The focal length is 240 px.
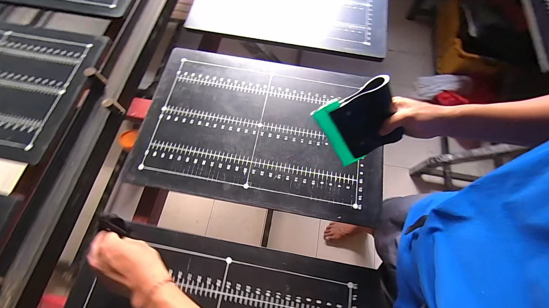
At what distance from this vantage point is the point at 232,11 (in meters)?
1.254

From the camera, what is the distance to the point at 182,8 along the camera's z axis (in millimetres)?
902

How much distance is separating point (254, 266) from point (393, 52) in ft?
6.682

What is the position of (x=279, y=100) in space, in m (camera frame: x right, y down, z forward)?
(0.013, -0.142, 0.645)

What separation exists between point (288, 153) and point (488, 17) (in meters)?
1.583

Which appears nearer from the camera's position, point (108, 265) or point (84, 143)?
point (108, 265)

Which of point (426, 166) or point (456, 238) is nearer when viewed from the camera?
point (456, 238)

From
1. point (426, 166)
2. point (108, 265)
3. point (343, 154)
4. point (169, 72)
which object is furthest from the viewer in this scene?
point (426, 166)

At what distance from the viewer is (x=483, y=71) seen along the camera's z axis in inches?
59.34

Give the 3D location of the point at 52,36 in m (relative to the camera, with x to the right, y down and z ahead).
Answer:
(-0.668, -0.355, 0.726)

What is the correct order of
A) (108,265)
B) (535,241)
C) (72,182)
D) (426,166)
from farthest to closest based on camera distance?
(426,166), (72,182), (108,265), (535,241)

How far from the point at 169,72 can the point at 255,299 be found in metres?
0.605

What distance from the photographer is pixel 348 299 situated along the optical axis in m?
0.478

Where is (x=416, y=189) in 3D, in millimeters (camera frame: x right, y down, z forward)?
(892, 224, 1515)

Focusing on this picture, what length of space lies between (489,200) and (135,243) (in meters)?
0.522

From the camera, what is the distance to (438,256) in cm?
37.0

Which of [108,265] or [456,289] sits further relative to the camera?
[108,265]

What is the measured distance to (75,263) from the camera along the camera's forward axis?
127.8 centimetres

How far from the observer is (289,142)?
59.8 centimetres

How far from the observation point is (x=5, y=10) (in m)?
0.780

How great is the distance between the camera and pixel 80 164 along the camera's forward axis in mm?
577

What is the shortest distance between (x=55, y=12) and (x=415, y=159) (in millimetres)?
1759

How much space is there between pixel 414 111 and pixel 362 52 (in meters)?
0.391
